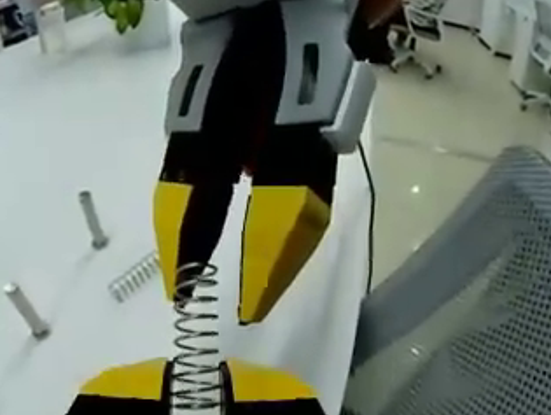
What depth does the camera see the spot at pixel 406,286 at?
24.7 cm
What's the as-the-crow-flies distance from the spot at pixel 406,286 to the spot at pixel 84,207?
26.0 cm
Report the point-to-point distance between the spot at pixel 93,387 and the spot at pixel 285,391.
4.9 cm
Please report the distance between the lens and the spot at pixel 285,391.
8.8 cm
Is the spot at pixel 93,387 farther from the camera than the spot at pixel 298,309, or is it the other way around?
the spot at pixel 298,309
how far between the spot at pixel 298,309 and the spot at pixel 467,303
12.7 cm
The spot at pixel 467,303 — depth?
22.2 cm
